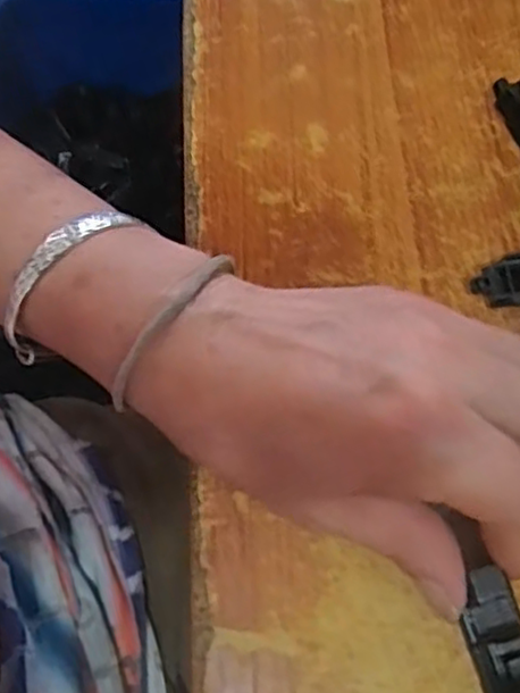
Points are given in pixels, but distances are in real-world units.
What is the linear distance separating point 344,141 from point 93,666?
0.263m

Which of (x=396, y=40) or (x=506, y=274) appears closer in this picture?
(x=506, y=274)

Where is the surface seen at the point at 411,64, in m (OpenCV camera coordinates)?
(0.066, -0.124, 0.310)

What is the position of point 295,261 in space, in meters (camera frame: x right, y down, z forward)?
(0.014, -0.034, 0.289)

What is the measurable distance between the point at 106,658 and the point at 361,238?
23.0cm

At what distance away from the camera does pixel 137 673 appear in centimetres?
38.9

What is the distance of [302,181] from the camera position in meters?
0.295

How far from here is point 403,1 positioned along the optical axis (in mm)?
319

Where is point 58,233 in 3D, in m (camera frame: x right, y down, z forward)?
(-0.068, -0.039, 0.246)

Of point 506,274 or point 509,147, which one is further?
point 509,147

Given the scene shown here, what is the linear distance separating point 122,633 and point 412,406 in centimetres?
24.6

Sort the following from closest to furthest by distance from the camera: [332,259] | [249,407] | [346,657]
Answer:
[249,407], [346,657], [332,259]

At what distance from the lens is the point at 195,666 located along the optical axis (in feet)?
0.852

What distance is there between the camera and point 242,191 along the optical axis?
29.4cm

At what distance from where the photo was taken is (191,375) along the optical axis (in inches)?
8.81

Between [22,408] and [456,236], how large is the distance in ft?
0.886

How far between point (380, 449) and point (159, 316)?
3.03 inches

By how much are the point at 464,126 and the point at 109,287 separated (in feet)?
0.549

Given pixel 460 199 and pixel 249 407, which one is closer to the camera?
pixel 249 407

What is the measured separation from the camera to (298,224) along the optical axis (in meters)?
0.292

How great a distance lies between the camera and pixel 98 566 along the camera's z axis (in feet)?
1.271

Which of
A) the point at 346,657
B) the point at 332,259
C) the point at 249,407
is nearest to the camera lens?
the point at 249,407

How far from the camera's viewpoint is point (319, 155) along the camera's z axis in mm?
298
